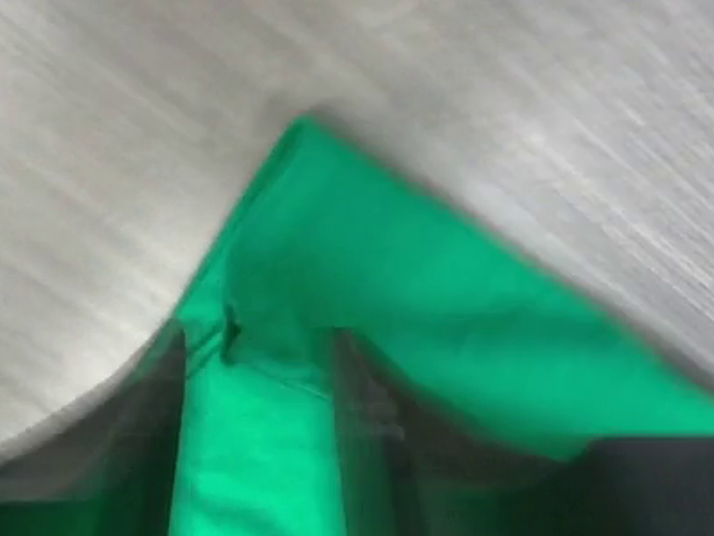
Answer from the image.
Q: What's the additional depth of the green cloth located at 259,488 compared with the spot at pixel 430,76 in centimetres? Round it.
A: Approx. 5 cm
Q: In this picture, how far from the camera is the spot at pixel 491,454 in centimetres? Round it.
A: Approx. 9 cm
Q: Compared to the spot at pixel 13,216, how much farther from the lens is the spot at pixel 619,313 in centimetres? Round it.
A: Approx. 3 cm
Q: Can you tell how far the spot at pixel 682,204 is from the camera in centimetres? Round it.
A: Approx. 22 cm
